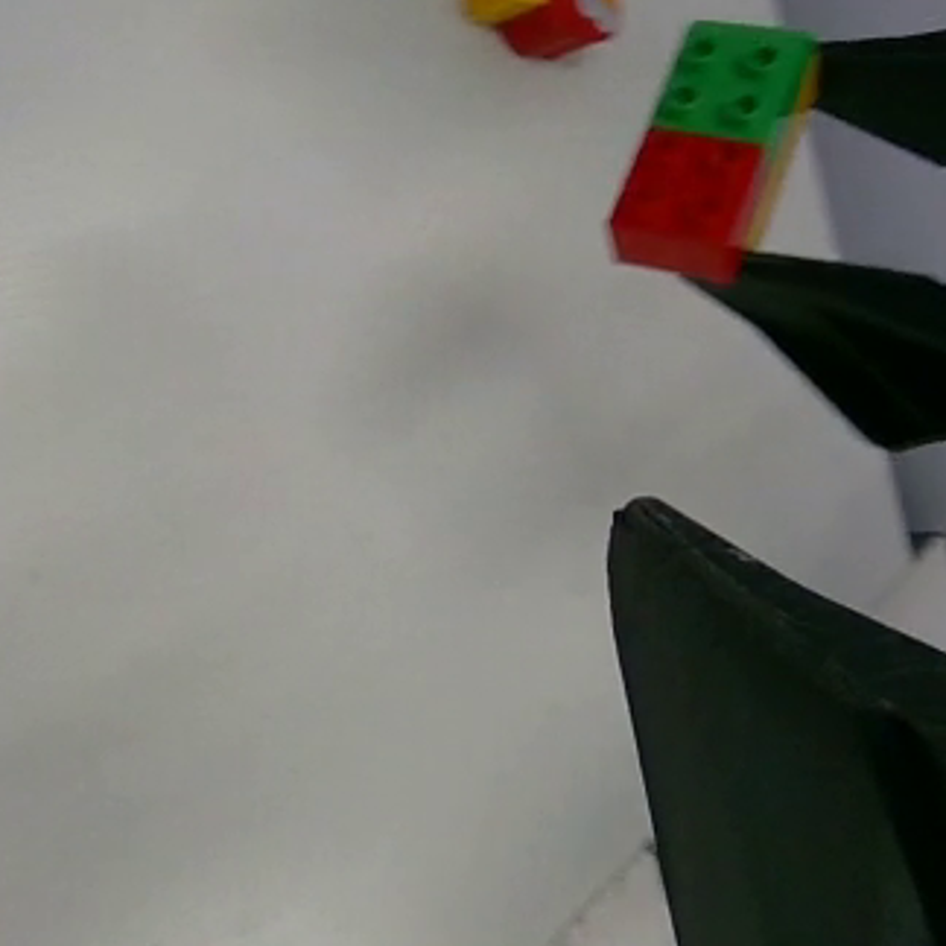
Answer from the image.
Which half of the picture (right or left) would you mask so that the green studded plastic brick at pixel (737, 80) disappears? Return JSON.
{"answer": "right"}

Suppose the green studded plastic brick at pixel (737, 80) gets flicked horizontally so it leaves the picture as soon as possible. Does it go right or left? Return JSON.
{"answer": "right"}

